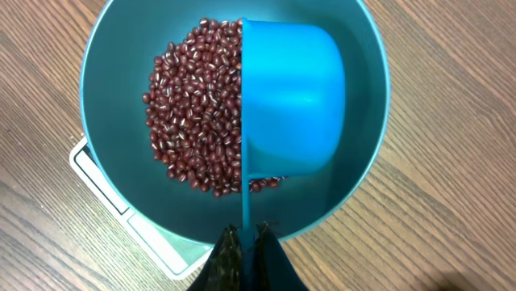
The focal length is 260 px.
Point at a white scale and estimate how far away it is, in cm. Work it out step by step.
Pixel: (178, 255)
Endpoints: (69, 157), (196, 268)
Apparent size = sqrt((196 - 69)^2 + (268 - 157)^2) = 169 px
True size: about 15.1 cm
Distance from the camera = focal length * true size / apparent size = 260 * 15.1 / 169 = 23.2 cm
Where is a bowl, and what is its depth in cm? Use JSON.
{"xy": [137, 27], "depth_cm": 16.2}
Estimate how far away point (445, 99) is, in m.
0.24
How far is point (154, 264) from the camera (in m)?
0.25
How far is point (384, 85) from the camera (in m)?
0.14
